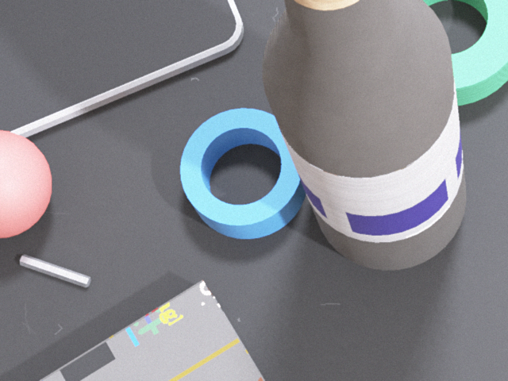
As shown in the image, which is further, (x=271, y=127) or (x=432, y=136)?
(x=271, y=127)

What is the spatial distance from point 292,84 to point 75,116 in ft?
0.657

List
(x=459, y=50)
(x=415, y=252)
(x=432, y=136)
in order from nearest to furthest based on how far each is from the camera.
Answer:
(x=432, y=136)
(x=415, y=252)
(x=459, y=50)

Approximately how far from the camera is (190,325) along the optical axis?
618mm

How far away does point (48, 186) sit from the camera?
0.644 meters

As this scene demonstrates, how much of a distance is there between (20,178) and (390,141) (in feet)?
0.606

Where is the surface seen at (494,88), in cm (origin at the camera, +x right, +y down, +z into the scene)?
(9.6, -4.0, 64.8)

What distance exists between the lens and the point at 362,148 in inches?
19.77

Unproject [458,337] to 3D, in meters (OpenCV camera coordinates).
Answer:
(0.078, 0.056, 0.622)

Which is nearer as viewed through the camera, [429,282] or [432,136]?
[432,136]

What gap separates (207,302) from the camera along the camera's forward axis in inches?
24.41

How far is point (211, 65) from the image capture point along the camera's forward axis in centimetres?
67.3

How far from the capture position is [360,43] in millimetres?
461

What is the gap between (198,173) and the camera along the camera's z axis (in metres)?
0.639

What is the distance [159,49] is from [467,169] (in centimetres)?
13.5

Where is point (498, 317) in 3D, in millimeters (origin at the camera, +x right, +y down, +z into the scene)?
(93, 49, 622)

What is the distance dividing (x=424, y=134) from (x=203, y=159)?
0.151 meters

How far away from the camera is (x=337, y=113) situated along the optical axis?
49.0 centimetres

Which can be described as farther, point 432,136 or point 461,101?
point 461,101

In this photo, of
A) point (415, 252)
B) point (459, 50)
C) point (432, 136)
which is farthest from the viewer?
point (459, 50)

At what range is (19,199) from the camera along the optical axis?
2.070 feet

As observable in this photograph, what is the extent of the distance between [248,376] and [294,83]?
0.156 meters

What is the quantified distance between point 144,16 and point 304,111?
19.5 cm
